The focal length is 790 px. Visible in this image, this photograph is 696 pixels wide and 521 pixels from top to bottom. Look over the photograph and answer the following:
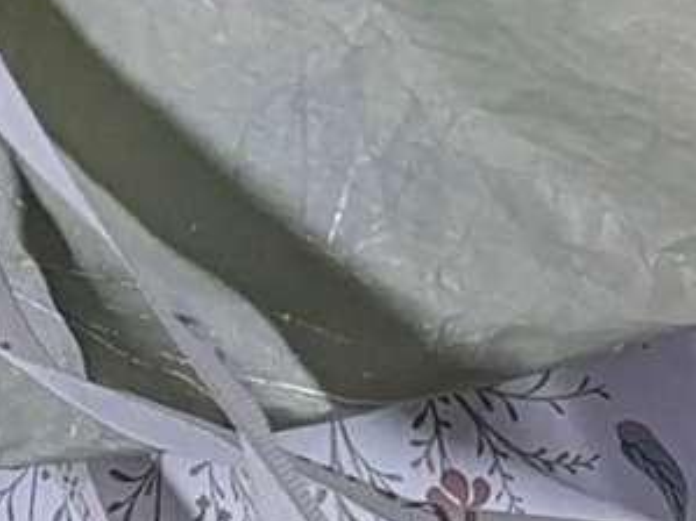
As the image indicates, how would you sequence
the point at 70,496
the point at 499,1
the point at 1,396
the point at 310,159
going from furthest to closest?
the point at 70,496, the point at 1,396, the point at 310,159, the point at 499,1

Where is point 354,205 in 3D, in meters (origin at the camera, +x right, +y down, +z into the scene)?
(0.001, -0.008, 0.111)

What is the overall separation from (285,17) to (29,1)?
0.192 ft

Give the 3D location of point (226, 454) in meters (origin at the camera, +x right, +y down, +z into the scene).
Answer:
(-0.023, 0.035, 0.142)

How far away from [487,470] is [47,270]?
95 mm

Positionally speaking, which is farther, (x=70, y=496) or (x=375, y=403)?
(x=70, y=496)

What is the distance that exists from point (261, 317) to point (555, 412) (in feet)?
0.195

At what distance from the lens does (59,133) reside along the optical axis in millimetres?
137

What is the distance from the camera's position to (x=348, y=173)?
0.363 ft

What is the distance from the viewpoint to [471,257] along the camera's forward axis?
0.106 meters

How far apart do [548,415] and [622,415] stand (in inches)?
0.56

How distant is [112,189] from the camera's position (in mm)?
133

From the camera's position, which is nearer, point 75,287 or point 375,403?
point 375,403

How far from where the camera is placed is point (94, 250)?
0.141 m

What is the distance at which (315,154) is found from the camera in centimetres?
11.2

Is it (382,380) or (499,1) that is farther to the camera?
(382,380)

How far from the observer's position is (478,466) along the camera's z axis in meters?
0.149

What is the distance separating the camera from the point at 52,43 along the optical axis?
0.133 meters

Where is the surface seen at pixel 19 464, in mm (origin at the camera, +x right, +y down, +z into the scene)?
(-74, 44, 163)

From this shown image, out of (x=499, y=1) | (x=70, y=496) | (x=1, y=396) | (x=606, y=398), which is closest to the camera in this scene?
(x=499, y=1)

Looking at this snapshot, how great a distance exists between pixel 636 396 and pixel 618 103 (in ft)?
0.229

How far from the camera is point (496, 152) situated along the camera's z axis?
0.100 m
